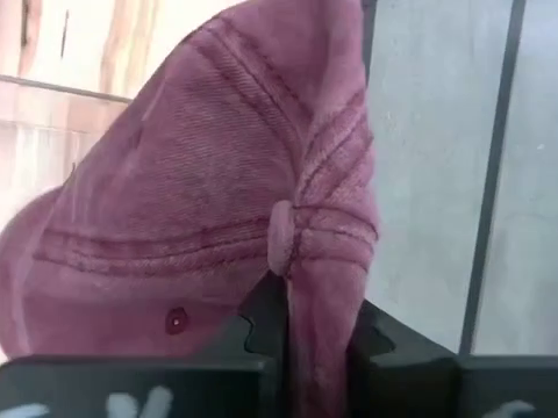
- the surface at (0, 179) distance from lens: 21.4 cm
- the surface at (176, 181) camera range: 11.0 cm
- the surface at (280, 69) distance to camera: 10.1 cm
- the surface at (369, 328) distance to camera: 6.8 cm
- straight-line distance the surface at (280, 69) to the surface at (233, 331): 6.9 cm
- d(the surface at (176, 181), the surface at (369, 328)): 6.9 cm
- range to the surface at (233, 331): 6.5 cm
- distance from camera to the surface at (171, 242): 11.3 cm
